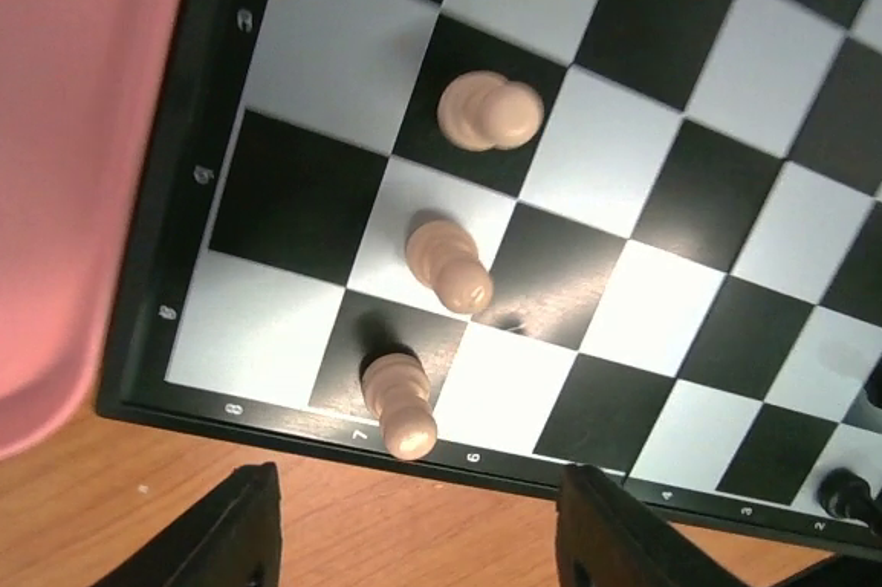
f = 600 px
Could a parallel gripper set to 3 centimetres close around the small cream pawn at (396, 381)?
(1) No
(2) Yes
2
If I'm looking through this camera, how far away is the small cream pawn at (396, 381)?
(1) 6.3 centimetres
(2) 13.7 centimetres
2
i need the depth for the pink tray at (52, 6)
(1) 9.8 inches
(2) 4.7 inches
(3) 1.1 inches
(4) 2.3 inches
2
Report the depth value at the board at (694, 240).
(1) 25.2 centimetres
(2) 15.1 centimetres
2
